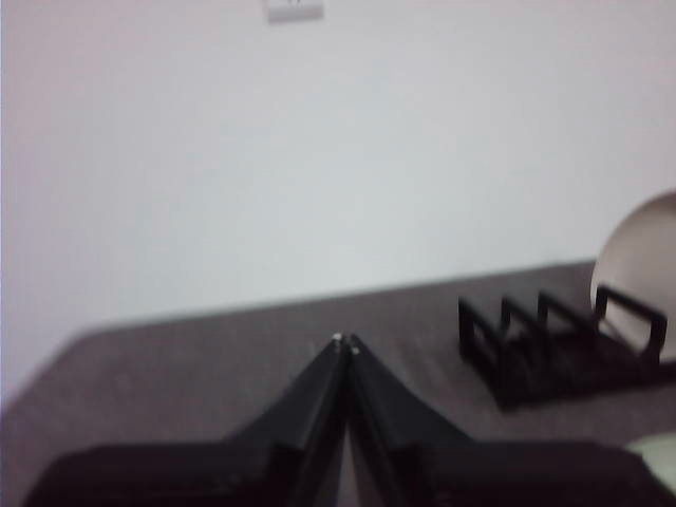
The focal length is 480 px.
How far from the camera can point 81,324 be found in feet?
2.614

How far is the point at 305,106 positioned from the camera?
2.512ft

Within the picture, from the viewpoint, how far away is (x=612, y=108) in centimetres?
84.0

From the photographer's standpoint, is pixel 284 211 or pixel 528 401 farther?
pixel 284 211

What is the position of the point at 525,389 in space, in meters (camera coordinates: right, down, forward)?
(0.180, 0.135, 0.482)

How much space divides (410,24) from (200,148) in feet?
1.261

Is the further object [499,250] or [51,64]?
[499,250]

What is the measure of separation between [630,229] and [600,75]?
0.369 meters

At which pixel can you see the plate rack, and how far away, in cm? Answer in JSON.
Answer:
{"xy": [548, 344], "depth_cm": 47.7}

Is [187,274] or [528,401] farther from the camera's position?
[187,274]

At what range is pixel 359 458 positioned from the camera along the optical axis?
10.3 centimetres

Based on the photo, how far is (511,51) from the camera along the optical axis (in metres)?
0.792

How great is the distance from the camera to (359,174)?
804 millimetres

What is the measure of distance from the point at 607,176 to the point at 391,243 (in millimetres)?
413

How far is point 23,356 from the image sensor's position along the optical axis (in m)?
0.797

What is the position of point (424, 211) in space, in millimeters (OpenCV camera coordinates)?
(137, -74, 836)

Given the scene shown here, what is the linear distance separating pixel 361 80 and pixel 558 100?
1.119 ft

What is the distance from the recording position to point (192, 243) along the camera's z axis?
79.1 cm
